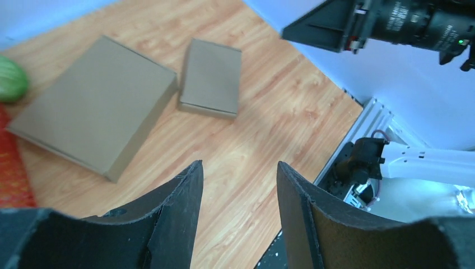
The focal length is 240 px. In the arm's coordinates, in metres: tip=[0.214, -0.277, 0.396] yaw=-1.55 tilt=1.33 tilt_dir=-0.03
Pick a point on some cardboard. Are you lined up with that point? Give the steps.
Cardboard: at (89, 120)
Going straight down, the gripper lands at: (192, 223)
Offset right in the picture ~ -0.212 m
Offset up in the picture ~ 0.166 m
Picture right, in the arm's axes = (cos(yaw), sin(yaw)) = (cos(-1.55), sin(-1.55)) = (0.021, -1.000)
Picture up, in the arm's axes = (-sin(yaw), cos(yaw)) = (1.000, 0.021)
Move = offset right * picture right + offset up * picture up = -0.212 * (0.021, -1.000) + 0.166 * (1.000, 0.021) = (0.162, 0.215) m
Goal = tip + move = (0.214, -0.277) + (0.162, 0.215) = (0.376, -0.062) m
Length of the move = sqrt(0.162**2 + 0.215**2) = 0.269 m
Lined up (within 0.02 m)? 0.269 >= 0.02, so no
